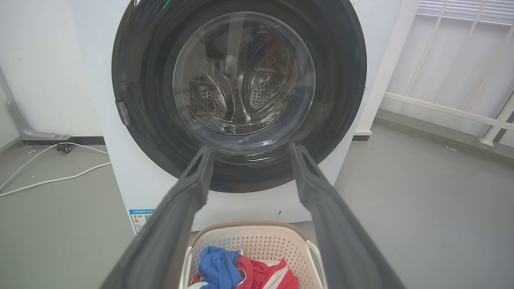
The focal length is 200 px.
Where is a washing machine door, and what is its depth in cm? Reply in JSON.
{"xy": [141, 92], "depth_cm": 36.1}
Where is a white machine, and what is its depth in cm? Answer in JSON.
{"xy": [120, 172], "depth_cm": 46.6}
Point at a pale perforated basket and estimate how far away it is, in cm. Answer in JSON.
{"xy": [249, 235], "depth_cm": 54.3}
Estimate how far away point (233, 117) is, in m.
0.494
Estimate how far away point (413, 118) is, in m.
1.686
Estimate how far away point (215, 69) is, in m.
0.421
